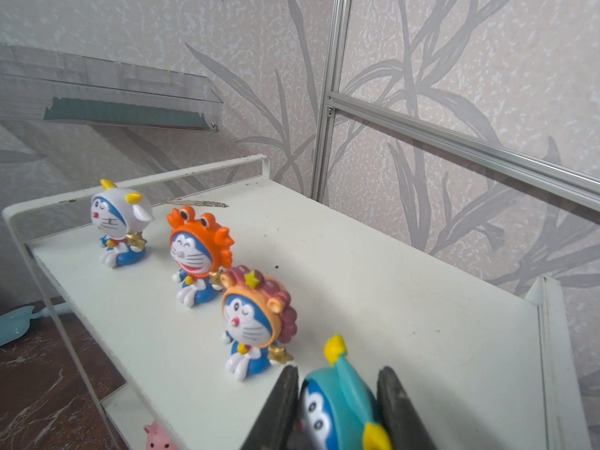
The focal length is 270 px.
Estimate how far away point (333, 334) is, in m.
0.147
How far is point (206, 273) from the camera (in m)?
0.142
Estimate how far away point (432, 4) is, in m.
0.473
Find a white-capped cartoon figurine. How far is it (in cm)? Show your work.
Location: (119, 210)
Opposite edges: (115, 185), (131, 263)
Size in pixels = sqrt((131 - 115)^2 + (263 - 185)^2) = 80 px
Physical size ≈ 4.5 cm
Distance from the camera = focal length * physical size / size in pixels = 270 * 4.5 / 80 = 15.2 cm
